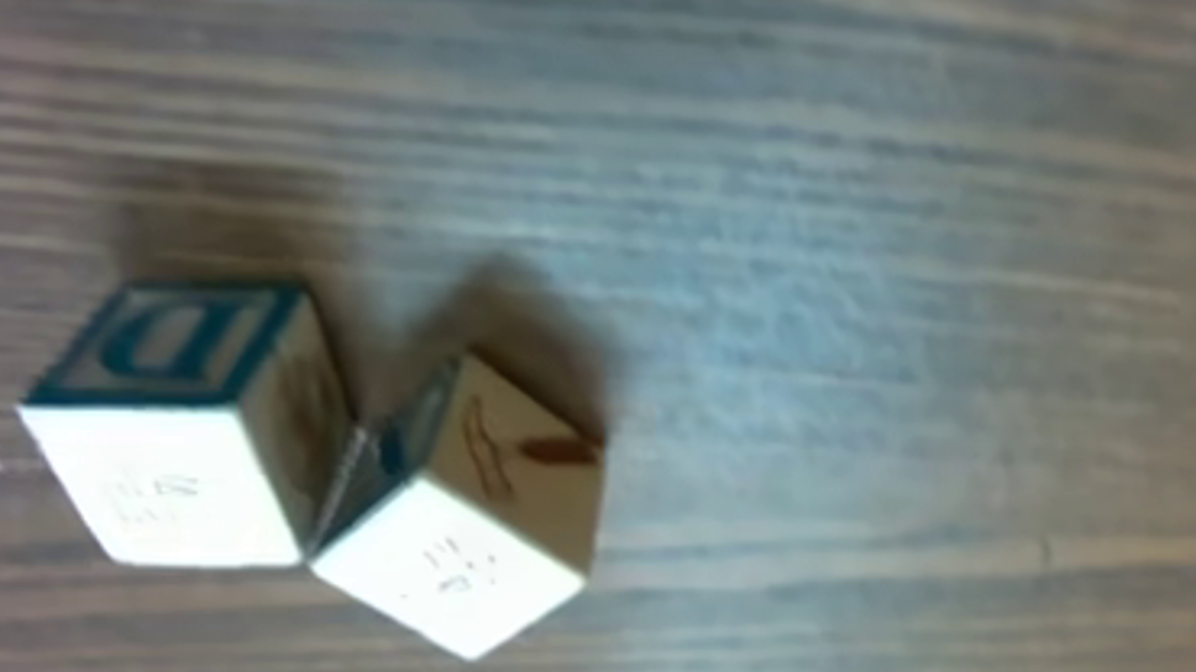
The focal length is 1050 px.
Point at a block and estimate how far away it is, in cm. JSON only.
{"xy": [189, 421], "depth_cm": 13.5}
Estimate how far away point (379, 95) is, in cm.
13.7
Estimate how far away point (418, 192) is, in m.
0.15
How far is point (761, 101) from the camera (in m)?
0.14
